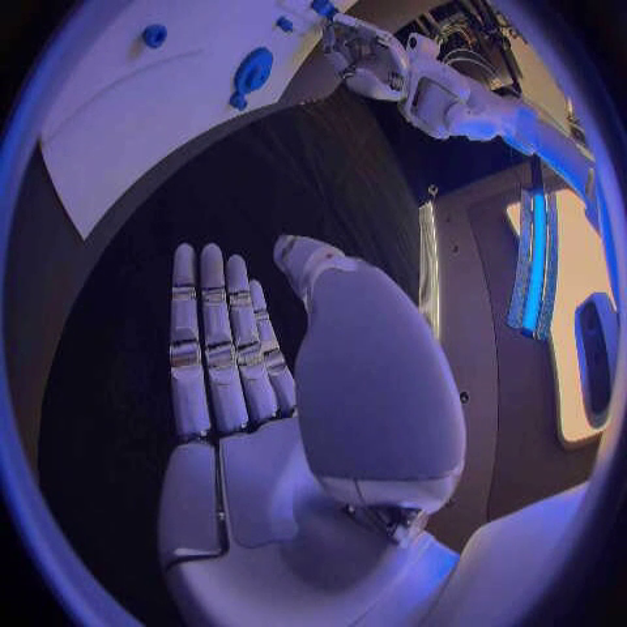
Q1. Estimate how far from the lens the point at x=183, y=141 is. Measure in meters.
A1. 0.149

